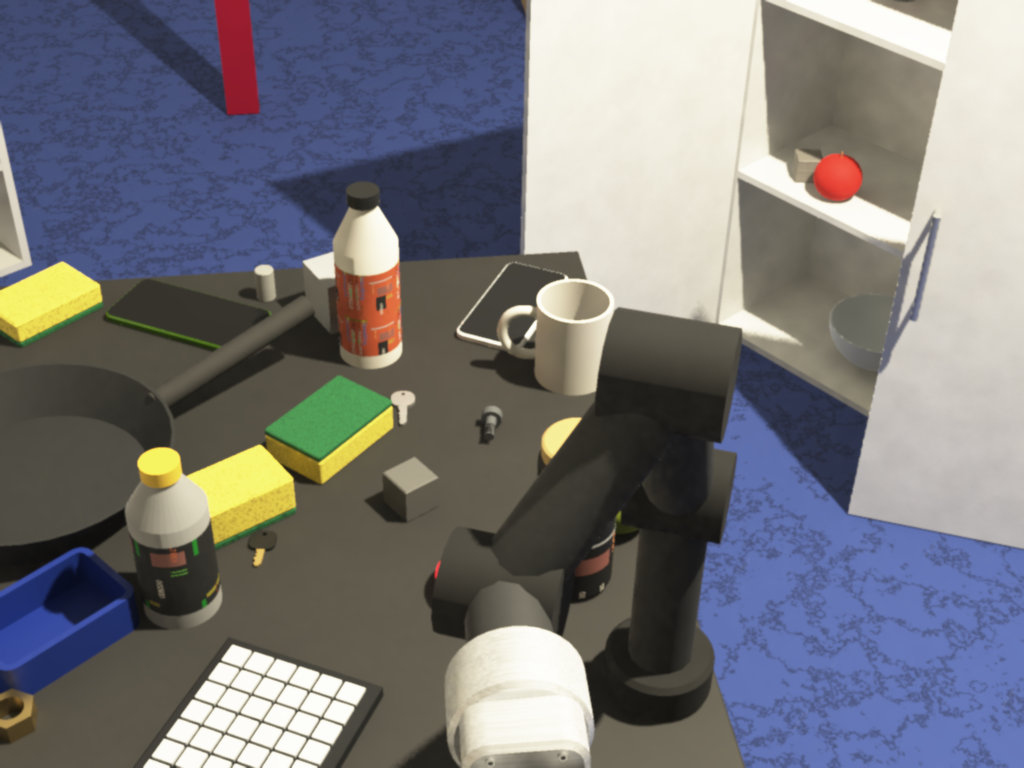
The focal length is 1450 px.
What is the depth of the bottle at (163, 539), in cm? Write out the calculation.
Real span ≈ 6.0 cm
Opposite edges: (131, 545), (212, 531)
Span in pixels = sqrt((212 - 131)^2 + (545 - 531)^2) = 82 px
Distance from the camera = focal length * real span / span in pixels = 1450 * 6.0 / 82 = 106.1 cm
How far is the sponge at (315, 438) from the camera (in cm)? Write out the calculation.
Real span ≈ 10.6 cm
Opposite edges: (283, 464), (373, 392)
Span in pixels = sqrt((373 - 283)^2 + (464 - 392)^2) = 115 px
Distance from the camera = focal length * real span / span in pixels = 1450 * 10.6 / 115 = 133.7 cm
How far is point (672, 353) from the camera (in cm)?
74.3
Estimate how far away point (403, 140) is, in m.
3.105
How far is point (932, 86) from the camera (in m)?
2.322
